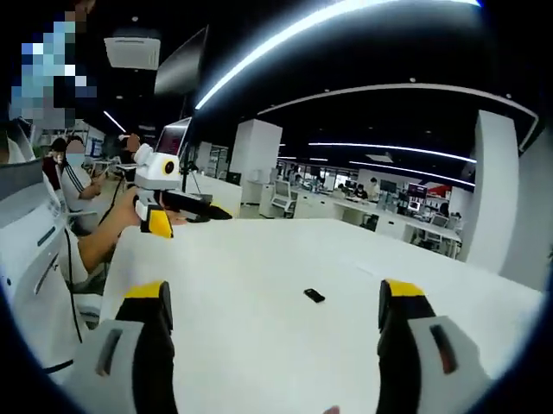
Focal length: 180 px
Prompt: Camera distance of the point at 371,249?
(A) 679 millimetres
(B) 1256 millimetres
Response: A

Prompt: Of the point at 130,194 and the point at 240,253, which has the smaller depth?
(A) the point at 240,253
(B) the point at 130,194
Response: B

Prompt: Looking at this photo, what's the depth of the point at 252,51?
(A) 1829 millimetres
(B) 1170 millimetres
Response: A

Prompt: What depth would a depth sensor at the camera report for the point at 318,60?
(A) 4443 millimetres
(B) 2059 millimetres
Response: B

